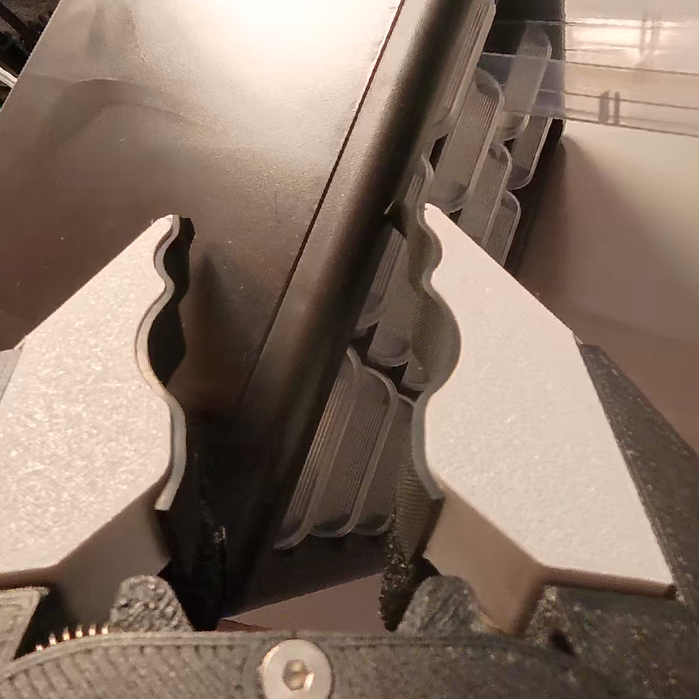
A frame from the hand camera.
The depth at the surface at (x=200, y=356) is 143 mm.
The 3D distance between the surface at (x=315, y=188) and the surface at (x=264, y=586) comes to 97 mm.
Of the surface at (x=355, y=546) and the surface at (x=264, y=586), the one farther from the camera is the surface at (x=355, y=546).
Weighing the surface at (x=477, y=133) against the surface at (x=492, y=404) for camera distance, the nearer is the surface at (x=492, y=404).
The picture puts the surface at (x=315, y=188) at a depth of 144 mm.
The picture puts the surface at (x=592, y=134) at a depth of 351 mm.
